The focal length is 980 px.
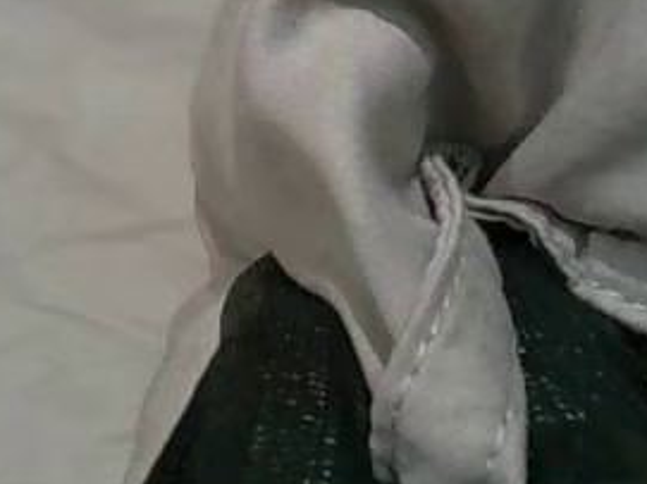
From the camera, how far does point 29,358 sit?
1.058ft

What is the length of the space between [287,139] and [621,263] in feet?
0.09

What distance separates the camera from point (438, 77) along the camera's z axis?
0.266 feet

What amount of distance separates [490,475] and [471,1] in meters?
0.04

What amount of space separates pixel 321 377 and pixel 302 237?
1.5 centimetres

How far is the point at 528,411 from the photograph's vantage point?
62mm

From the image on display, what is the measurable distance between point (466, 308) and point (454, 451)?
0.01m

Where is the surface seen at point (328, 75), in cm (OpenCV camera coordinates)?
(0.0, -1.3, 7.6)

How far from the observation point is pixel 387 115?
7.5 cm

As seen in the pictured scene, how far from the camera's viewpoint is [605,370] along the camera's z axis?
0.07m

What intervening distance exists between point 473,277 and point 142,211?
0.30m

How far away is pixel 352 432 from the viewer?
0.06 metres

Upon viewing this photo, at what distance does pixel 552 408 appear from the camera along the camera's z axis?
0.203 ft

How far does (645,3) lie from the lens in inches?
2.96

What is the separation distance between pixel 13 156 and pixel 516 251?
0.34 meters

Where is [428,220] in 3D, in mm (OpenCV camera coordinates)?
(8, -2, 74)

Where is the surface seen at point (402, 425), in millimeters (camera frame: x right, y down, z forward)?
(5, 12, 65)

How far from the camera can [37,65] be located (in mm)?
417
